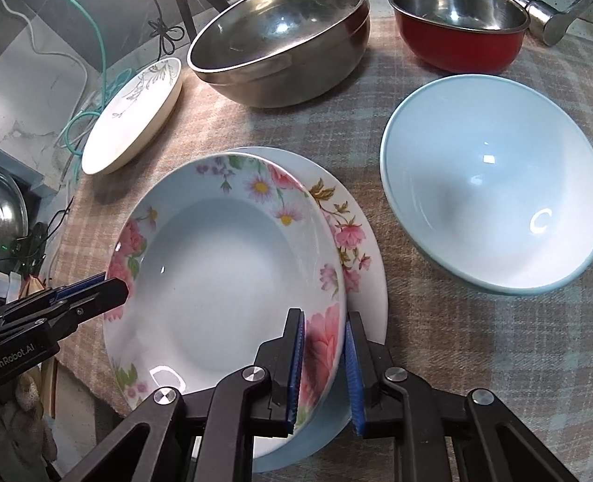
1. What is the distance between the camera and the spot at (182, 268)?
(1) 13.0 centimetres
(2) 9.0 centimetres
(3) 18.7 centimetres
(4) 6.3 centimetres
3
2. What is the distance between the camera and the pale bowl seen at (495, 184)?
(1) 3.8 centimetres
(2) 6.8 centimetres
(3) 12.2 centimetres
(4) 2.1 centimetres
3
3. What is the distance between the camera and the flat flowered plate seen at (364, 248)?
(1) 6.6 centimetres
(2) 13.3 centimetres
2
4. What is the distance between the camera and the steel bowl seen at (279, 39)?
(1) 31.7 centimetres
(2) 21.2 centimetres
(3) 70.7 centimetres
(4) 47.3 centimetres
2
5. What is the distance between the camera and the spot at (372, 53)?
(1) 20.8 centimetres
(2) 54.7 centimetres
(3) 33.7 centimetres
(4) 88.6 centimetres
1
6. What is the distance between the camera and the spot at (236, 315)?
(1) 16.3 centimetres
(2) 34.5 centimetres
1
